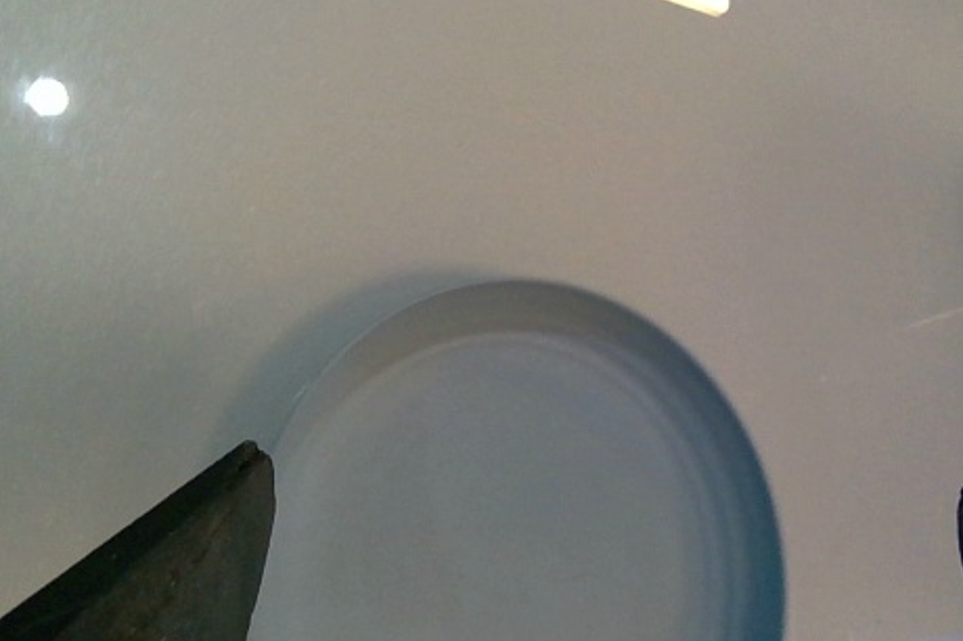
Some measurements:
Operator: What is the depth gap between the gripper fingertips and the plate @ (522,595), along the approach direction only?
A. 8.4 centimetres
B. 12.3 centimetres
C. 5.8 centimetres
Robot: B.
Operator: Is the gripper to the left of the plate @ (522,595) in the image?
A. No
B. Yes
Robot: A.
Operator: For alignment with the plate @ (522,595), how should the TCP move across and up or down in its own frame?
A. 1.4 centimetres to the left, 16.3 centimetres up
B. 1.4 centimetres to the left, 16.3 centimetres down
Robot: B.
